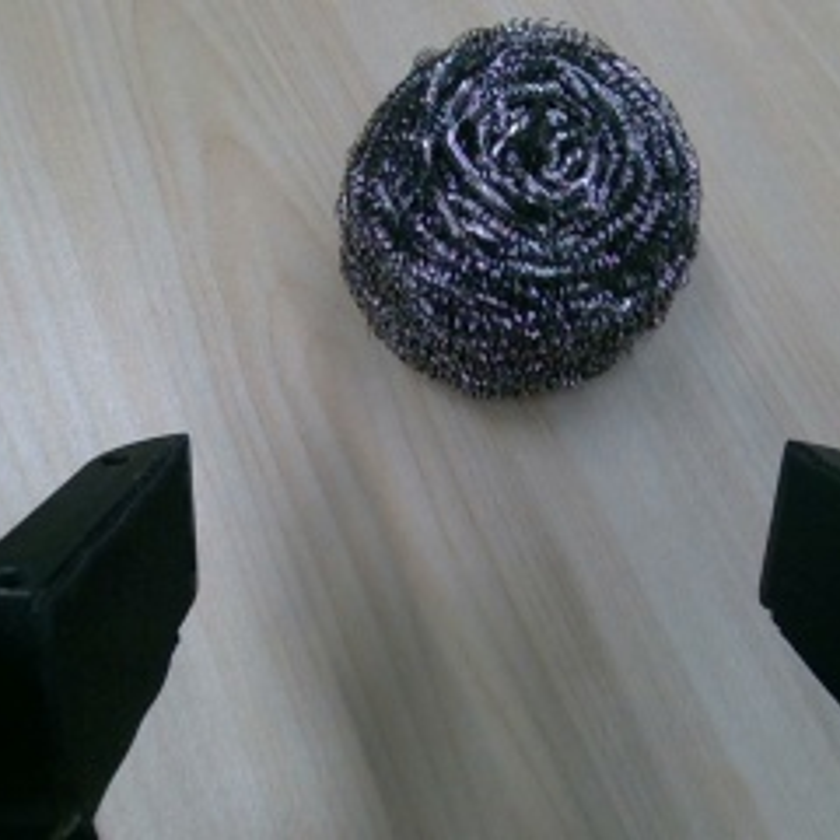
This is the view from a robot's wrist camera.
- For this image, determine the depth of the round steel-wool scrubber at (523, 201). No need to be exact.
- Roughly 12 centimetres
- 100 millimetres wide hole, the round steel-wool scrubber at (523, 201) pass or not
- Yep
